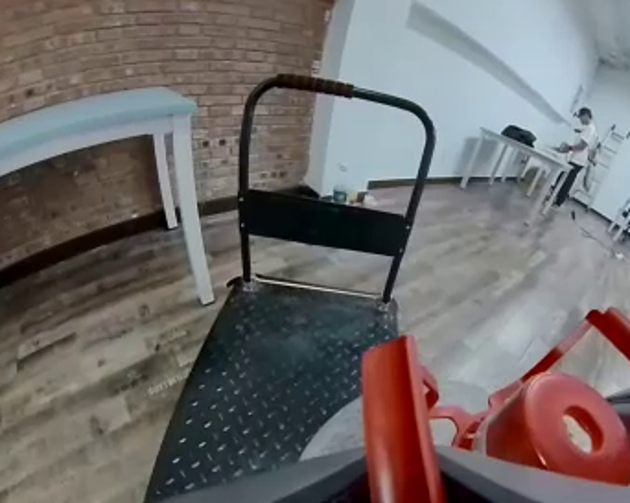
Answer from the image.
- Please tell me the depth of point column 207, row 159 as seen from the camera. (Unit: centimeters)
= 158.7
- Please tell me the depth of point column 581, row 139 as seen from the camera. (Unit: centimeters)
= 266.2
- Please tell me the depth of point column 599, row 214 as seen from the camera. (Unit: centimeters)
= 377.6
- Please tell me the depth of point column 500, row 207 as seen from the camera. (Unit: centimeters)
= 261.9
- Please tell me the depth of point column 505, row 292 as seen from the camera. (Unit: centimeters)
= 133.9
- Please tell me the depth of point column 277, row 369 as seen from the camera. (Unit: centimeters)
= 71.3
